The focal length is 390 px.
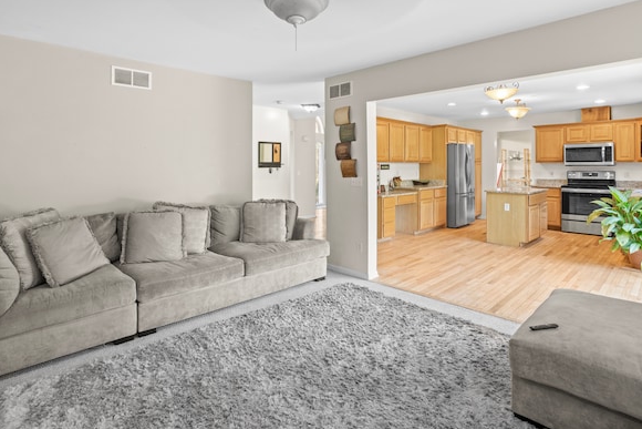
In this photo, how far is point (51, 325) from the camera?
2.61 meters

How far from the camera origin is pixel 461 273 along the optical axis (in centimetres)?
486

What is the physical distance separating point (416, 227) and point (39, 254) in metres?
6.19

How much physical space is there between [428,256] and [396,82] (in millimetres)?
2683

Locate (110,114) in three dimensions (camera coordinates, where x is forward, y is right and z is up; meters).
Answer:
(3.96, -2.14, 1.01)

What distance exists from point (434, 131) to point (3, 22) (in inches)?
288

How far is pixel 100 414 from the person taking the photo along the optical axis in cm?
209

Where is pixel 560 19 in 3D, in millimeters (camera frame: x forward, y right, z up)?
(3044, 1846, 1502)

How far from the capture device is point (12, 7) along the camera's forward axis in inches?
108

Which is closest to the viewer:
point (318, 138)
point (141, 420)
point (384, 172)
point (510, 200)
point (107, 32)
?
point (141, 420)

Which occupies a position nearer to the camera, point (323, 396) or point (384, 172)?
point (323, 396)

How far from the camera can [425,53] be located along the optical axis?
3.91 metres

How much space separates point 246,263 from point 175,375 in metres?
1.41

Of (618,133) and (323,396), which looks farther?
(618,133)

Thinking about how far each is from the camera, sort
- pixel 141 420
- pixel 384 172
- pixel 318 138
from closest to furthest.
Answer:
pixel 141 420, pixel 384 172, pixel 318 138

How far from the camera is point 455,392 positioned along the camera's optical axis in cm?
227

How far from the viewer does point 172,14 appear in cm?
291

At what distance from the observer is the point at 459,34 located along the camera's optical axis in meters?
3.37

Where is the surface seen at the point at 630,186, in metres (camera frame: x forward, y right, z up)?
(7.64, 5.92, 0.53)

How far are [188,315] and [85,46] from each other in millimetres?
2646

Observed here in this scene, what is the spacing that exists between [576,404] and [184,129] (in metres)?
4.31

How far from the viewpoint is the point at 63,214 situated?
12.2 feet
